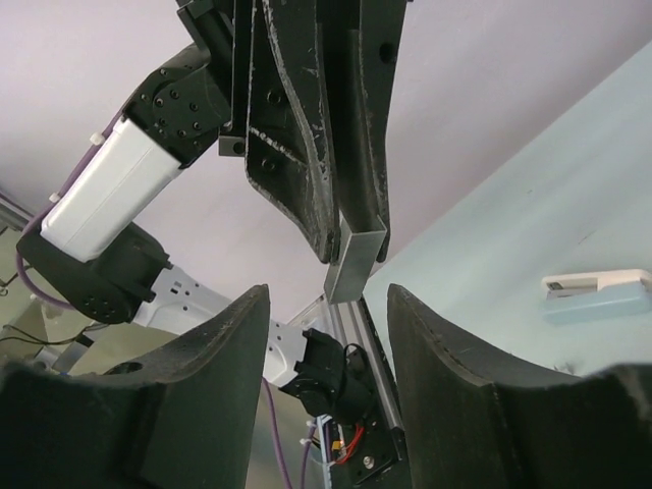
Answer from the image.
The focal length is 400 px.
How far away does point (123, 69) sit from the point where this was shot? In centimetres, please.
approximately 59.0 cm
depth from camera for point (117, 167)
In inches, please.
approximately 12.5 in
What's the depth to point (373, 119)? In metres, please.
approximately 0.153 m
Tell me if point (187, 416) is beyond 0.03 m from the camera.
yes
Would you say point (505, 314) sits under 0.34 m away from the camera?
no
